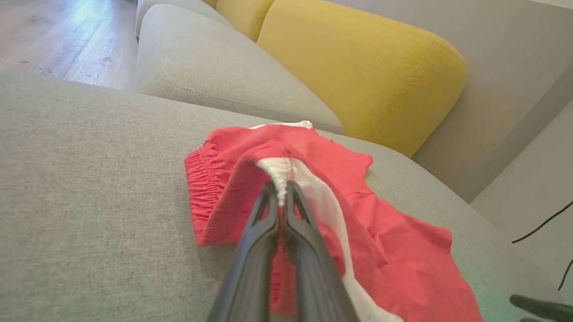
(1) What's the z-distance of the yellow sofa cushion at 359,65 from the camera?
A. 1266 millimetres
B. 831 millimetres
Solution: B
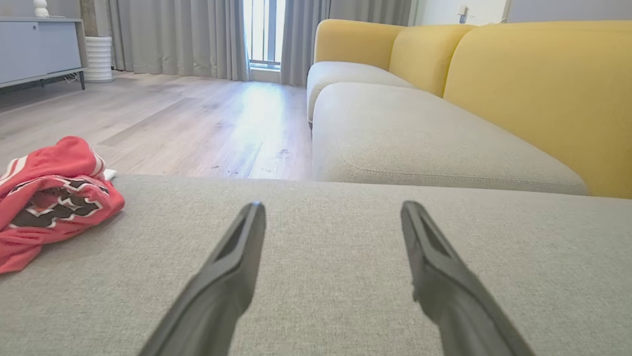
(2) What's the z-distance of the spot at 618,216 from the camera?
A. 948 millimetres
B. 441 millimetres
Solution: B
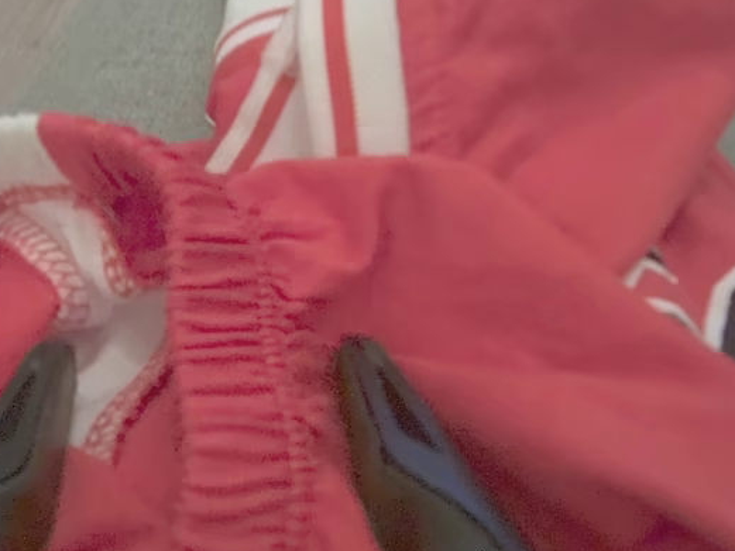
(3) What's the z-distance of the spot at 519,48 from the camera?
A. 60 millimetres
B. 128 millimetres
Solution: B
